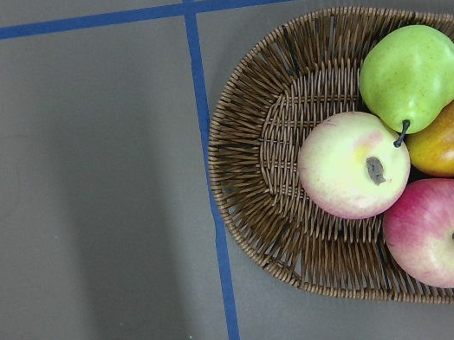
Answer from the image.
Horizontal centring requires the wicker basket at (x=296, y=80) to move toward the left.
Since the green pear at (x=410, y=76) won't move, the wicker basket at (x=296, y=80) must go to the right in the image to meet it.
